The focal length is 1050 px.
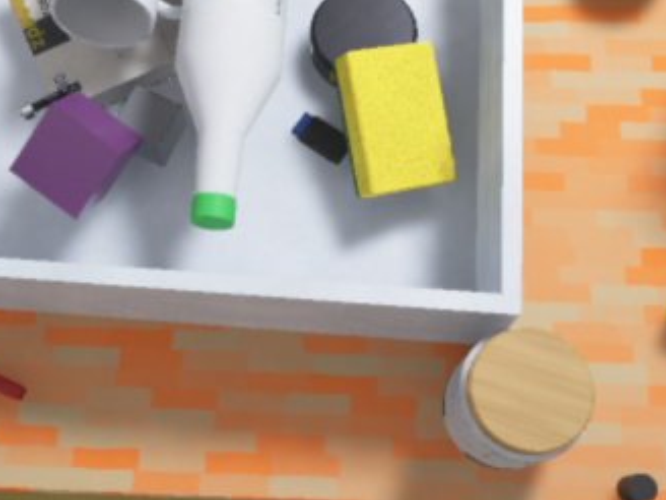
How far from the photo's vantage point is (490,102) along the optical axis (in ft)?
2.523

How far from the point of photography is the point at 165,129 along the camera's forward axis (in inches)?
30.65

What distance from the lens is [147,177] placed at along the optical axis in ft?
2.662

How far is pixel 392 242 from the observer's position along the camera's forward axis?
0.802 meters

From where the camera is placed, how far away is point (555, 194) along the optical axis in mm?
818

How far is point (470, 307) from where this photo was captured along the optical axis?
67.1 cm

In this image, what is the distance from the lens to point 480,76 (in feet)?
2.731

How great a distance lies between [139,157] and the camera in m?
0.816

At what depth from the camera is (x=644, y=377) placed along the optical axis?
30.87 inches
